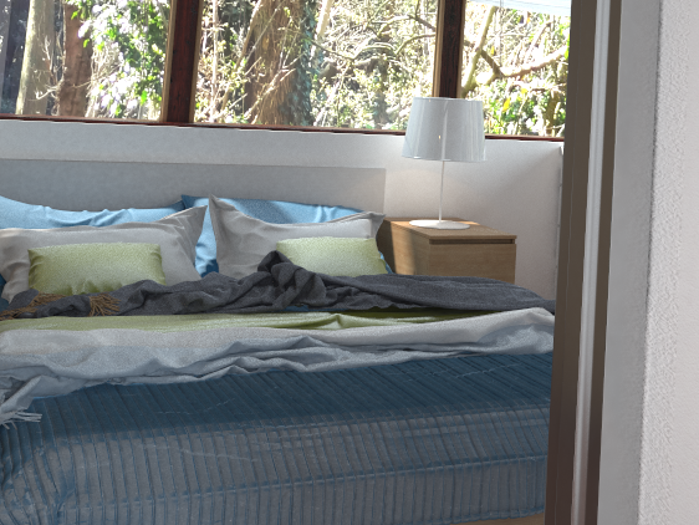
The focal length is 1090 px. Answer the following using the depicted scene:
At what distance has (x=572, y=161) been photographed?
1130 mm

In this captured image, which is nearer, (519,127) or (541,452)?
(541,452)

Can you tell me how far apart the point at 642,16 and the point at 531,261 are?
4.72 m

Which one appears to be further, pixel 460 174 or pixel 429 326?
pixel 460 174

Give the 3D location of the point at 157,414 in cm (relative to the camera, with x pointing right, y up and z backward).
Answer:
(-47, -36, -293)

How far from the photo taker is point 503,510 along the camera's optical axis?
9.80 feet

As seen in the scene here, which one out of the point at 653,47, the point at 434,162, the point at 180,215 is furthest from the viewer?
the point at 434,162

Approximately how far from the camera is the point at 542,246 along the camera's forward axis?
5729mm

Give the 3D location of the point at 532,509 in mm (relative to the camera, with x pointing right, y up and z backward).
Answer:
(479, -619, -3009)

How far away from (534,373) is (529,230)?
90.8 inches

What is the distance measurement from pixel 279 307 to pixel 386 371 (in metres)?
0.54

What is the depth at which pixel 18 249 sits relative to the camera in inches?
169

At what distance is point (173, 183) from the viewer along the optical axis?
4951 mm

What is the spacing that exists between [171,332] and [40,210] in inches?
54.4

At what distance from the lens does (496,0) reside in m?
5.51

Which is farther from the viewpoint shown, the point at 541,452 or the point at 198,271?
the point at 198,271

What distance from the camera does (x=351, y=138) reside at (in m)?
5.25

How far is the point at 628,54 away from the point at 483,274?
12.7 ft

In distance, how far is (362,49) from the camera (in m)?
5.34

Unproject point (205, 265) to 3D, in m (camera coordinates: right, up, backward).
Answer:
(-0.59, 0.00, -4.70)

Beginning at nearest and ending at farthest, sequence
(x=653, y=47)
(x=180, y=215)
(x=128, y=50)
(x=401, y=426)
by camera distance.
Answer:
(x=653, y=47) → (x=401, y=426) → (x=180, y=215) → (x=128, y=50)

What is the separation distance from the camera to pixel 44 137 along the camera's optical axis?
4761 mm

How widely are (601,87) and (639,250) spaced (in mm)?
165
